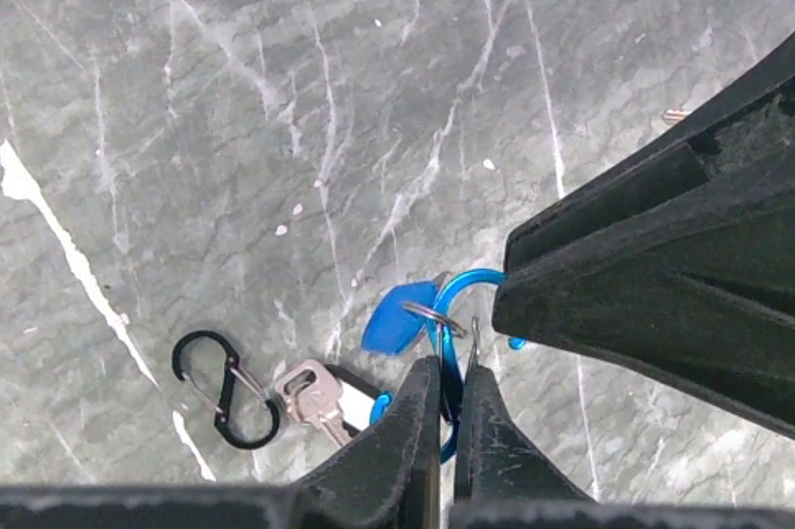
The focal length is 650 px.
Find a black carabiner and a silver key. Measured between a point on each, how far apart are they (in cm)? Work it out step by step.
Black carabiner: at (233, 371), depth ≈ 24.7 cm
Silver key: at (310, 393), depth ≈ 25.6 cm
Offset across the image ≈ 2.9 cm
Depth offset = 25.6 - 24.7 = 0.9 cm
Distance = √(offset across the image² + depth offset²) = √(2.9² + 0.9²) = 3.0 cm
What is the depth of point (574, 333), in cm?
13.0
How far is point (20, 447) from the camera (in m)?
0.23
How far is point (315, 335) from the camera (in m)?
0.26
